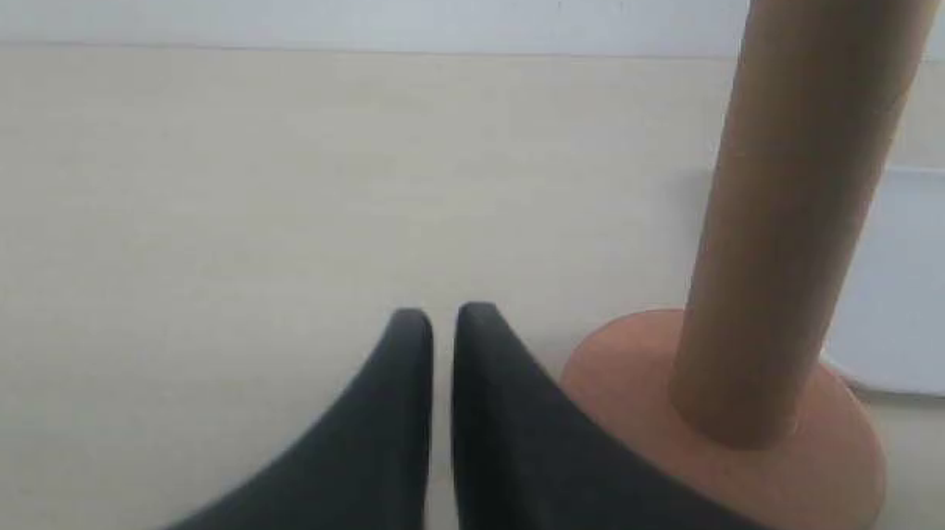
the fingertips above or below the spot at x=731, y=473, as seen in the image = Above
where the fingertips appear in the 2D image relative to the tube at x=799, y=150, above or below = Below
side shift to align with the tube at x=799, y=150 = Right: 11 centimeters
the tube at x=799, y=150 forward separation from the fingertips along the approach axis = 12 centimeters
